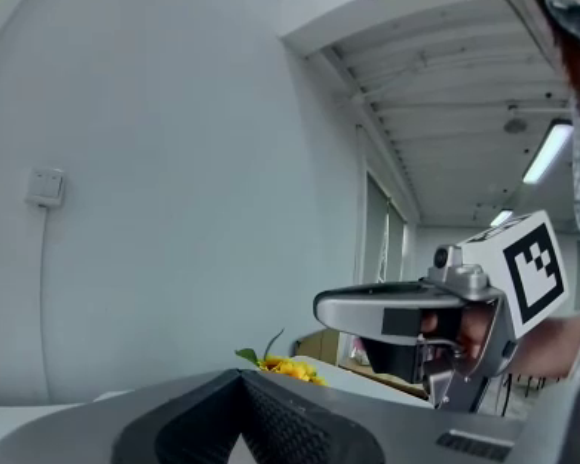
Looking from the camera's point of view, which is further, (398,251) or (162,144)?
(398,251)

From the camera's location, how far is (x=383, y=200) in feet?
11.115

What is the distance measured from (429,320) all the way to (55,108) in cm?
77.7

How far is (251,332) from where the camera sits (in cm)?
86.5

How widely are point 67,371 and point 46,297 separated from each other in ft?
0.684

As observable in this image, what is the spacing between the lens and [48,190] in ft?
1.053

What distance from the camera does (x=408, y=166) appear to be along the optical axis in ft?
10.268

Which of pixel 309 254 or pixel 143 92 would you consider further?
pixel 309 254

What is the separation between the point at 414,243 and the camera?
5.012 meters

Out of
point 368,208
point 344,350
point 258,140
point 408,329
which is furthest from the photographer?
point 368,208

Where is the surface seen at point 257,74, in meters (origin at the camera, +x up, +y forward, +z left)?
(0.728, 0.943, 0.115)

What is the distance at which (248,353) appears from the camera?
1.339 feet

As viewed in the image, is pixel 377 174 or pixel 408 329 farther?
pixel 377 174

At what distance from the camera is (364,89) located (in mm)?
1869

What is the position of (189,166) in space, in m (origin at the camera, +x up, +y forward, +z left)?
(0.216, 0.656, 0.309)

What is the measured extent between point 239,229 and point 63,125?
64.5 cm

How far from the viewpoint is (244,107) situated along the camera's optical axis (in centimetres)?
86.5

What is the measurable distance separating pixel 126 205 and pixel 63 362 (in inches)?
17.99

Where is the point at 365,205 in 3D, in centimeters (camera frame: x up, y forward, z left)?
(23.5, 198.5, -65.4)

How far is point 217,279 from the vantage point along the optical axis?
0.731 meters

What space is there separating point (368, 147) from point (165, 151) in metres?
2.165

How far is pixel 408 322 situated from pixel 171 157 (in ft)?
2.283

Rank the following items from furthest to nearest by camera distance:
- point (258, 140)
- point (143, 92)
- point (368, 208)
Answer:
point (368, 208)
point (258, 140)
point (143, 92)
